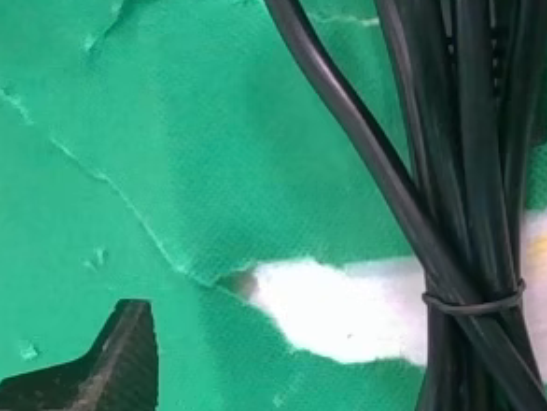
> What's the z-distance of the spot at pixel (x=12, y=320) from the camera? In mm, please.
About 258 mm
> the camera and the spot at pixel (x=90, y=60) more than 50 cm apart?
No
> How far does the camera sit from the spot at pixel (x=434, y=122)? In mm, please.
About 143 mm
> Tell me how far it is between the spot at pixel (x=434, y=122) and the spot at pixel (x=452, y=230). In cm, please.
About 2.0 cm
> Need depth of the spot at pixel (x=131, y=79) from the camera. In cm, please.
About 22.0 cm
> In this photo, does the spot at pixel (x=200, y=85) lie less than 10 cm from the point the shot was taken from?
No
